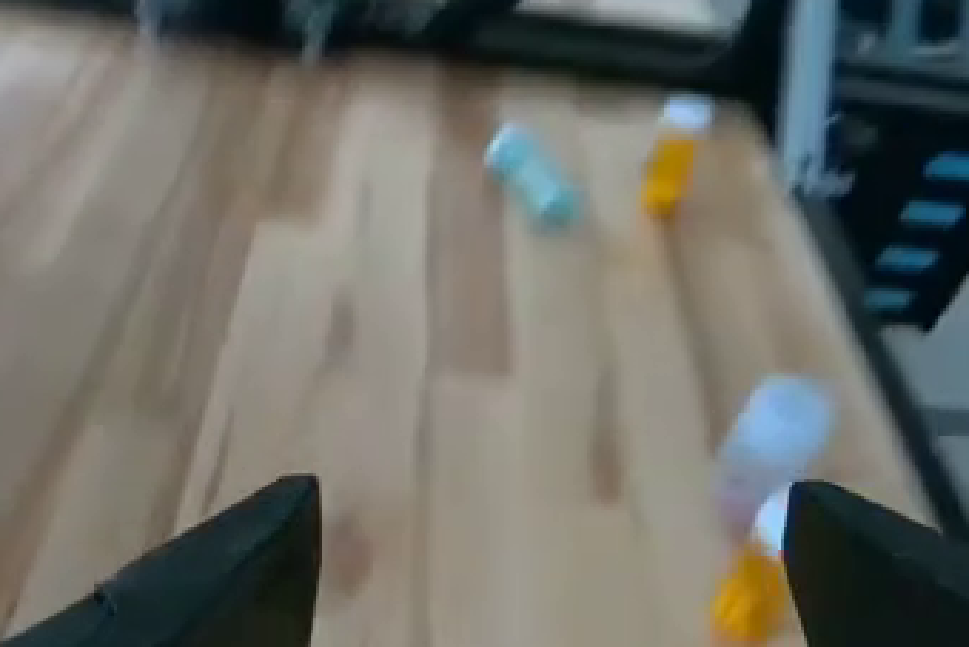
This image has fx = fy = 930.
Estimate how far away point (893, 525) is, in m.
0.09
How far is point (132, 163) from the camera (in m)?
0.50
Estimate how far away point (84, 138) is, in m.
0.51
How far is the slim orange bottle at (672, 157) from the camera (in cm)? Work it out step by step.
Actual size ≈ 6.9 cm
Endpoints: (654, 214), (693, 97)
Size in the image = √((693 - 654)² + (214 - 97)²) = 123 px
Distance from the camera = focal length × actual size / size in the image = 930 × 6.9 / 123 = 52.2 cm
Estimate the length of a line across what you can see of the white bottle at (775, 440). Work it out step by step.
Actual size ≈ 7.0 cm
Endpoints: (729, 522), (811, 379)
Size in the image = √((811 - 729)² + (522 - 379)²) = 165 px
